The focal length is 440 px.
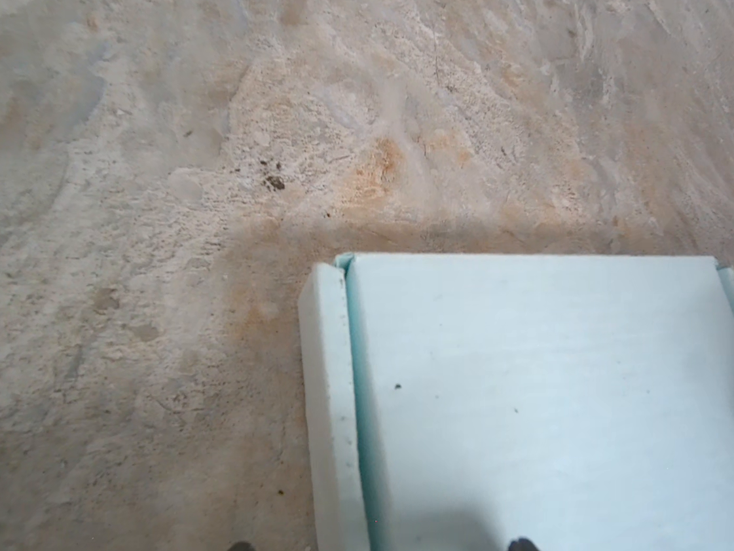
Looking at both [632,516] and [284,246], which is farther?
[284,246]

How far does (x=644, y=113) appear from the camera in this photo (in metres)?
0.24

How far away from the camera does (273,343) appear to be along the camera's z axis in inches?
5.39

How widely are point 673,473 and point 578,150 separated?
0.14 metres

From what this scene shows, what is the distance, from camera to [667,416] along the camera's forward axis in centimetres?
12.5

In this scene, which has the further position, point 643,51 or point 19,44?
point 643,51

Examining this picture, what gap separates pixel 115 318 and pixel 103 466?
0.04 m

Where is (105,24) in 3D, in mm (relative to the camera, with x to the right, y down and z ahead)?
(-82, -73, 147)

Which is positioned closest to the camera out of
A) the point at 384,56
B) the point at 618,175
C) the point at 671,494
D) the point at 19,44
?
the point at 671,494

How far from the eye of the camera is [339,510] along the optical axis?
0.295ft

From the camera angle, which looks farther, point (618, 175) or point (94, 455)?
point (618, 175)

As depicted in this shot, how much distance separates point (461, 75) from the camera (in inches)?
7.72

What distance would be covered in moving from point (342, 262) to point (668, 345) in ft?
0.35

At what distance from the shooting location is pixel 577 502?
104 mm

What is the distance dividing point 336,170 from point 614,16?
0.20m

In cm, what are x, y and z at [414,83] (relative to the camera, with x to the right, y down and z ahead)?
(1.9, -7.2, 18.5)

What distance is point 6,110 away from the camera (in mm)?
130

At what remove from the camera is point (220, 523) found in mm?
118

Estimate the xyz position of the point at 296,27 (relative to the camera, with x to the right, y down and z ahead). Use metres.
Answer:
(-0.026, -0.086, 0.172)

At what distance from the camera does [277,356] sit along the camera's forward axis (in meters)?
0.14

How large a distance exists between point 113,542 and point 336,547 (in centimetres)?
6.1

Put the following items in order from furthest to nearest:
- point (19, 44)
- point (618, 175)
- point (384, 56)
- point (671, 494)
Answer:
1. point (618, 175)
2. point (384, 56)
3. point (19, 44)
4. point (671, 494)

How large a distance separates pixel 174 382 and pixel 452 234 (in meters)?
0.11
